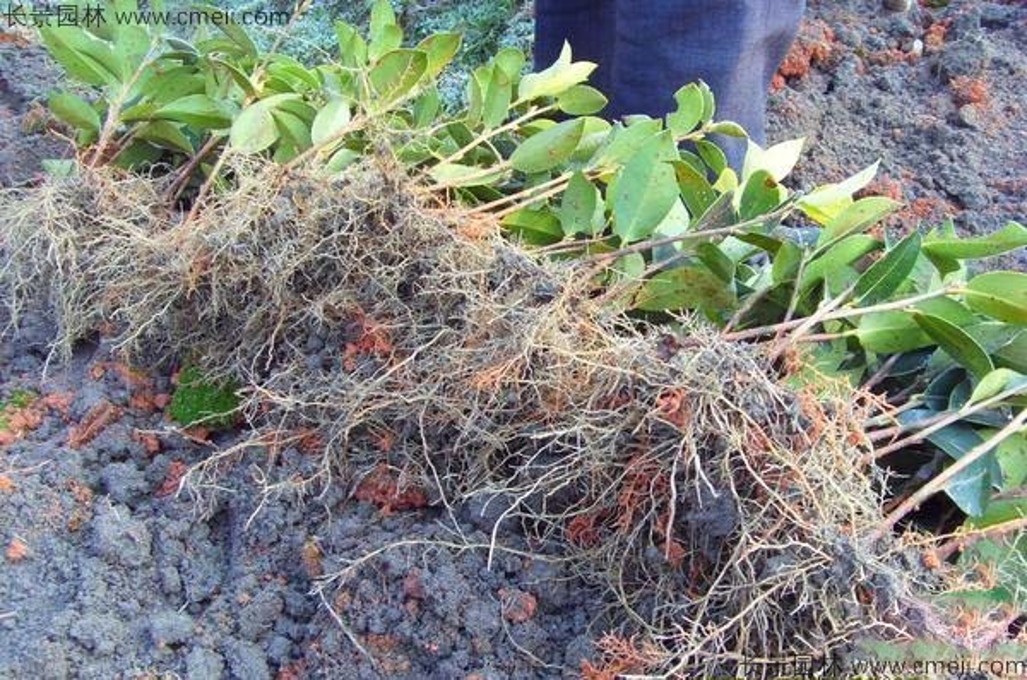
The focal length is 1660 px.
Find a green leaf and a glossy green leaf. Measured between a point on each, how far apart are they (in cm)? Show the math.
Green leaf: pixel (685, 292), depth: about 104.9 cm
Glossy green leaf: pixel (642, 196), depth: about 106.8 cm
Difference in the image plane: about 6.7 cm
Depth difference = 106.8 - 104.9 = 1.9 cm
Straight-line distance = sqrt(difference in the image plane^2 + depth difference^2) = sqrt(6.7^2 + 1.9^2) = 7.0 cm
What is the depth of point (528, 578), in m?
0.934
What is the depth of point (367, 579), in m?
0.941
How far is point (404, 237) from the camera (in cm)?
104.5
